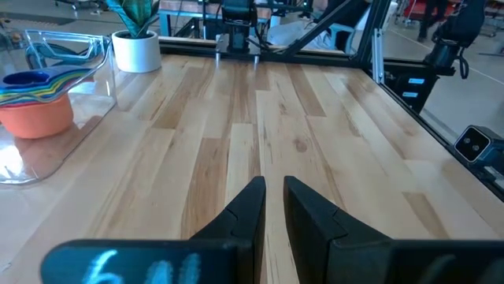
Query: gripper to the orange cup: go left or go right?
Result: Left
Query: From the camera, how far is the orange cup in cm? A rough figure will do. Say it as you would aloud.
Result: Thirty-four centimetres
